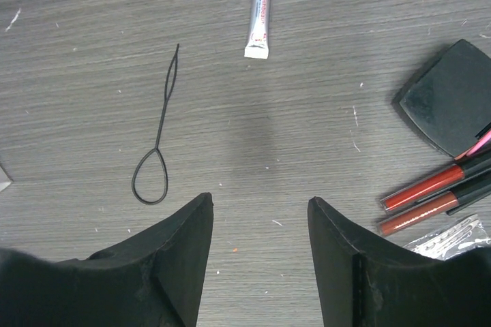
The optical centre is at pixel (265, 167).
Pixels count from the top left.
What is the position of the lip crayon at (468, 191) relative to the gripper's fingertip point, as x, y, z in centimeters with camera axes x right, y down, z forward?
(16.4, 0.1, 8.2)
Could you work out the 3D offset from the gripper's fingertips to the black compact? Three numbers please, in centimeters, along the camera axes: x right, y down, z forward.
(14.5, -7.0, 6.3)
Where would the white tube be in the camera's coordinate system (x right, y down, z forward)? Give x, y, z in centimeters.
(-0.6, -10.0, 23.5)
